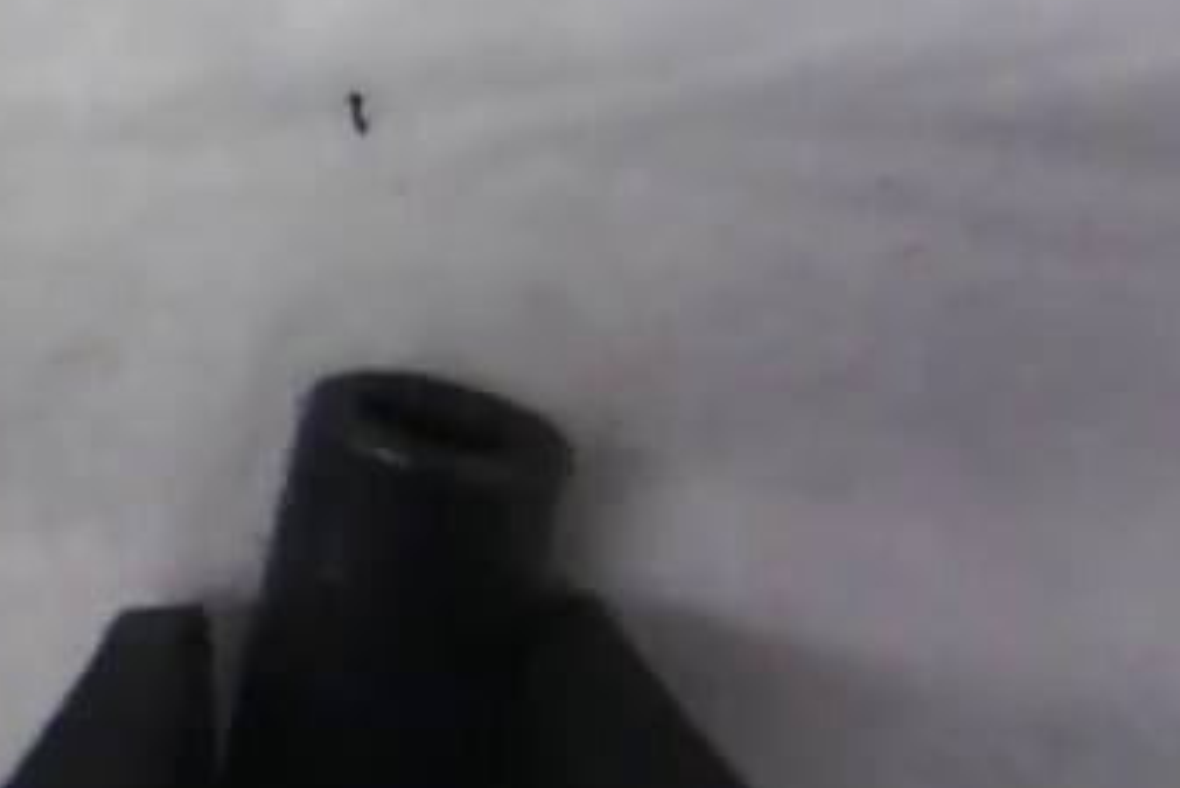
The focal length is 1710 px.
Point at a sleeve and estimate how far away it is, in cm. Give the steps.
Pixel: (411, 492)
Opposite edges: (252, 630), (504, 690)
Span in the image = √((504 - 252)² + (690 - 630)²) = 259 px
True span ≈ 1.6 cm
Distance = focal length × true span / span in the image = 1710 × 1.6 / 259 = 10.6 cm
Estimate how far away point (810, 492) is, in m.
0.117
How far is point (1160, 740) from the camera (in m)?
0.116
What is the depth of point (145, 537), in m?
0.125
